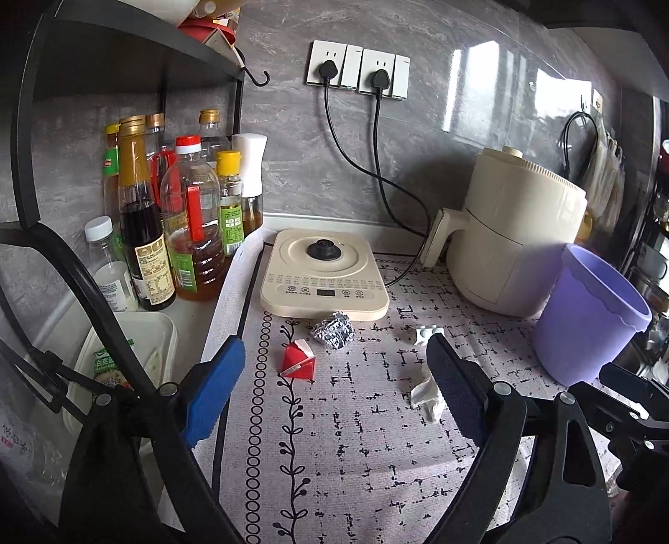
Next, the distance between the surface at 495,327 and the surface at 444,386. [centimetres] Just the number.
34.9
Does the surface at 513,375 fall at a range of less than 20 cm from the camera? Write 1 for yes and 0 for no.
0
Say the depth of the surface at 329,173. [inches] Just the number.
17.9
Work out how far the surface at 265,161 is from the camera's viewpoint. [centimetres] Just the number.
43.1
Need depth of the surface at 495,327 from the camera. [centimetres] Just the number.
35.2
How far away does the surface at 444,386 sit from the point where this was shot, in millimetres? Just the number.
86
